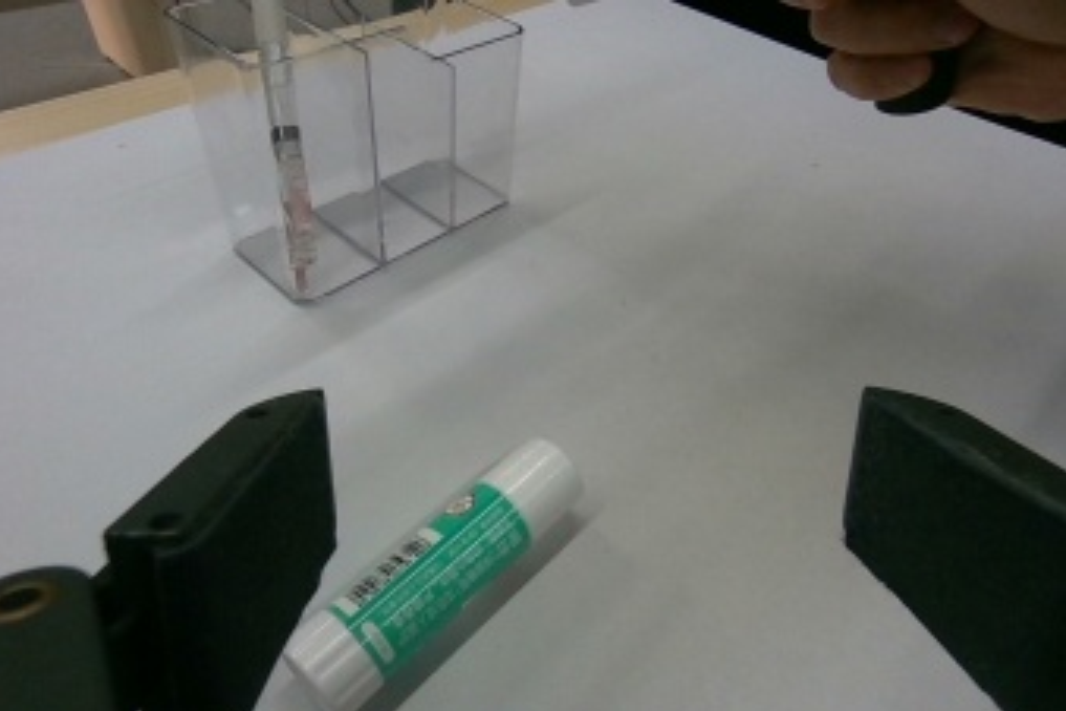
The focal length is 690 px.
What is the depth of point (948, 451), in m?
0.077
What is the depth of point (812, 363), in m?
0.290
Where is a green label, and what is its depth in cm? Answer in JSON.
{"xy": [432, 574], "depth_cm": 18.4}
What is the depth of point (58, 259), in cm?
29.4
